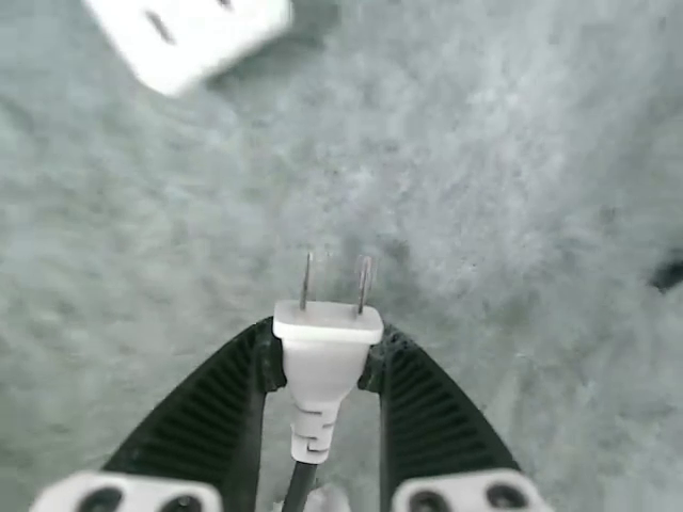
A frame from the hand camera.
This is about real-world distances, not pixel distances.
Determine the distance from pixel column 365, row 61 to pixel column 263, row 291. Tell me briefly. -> Looks like 6.5 cm.
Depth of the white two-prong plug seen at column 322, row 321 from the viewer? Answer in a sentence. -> That's 11.0 cm.
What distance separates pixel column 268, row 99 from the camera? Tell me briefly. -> 10.8 cm from the camera.
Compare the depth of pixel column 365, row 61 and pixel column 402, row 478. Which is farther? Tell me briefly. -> Probably pixel column 365, row 61.
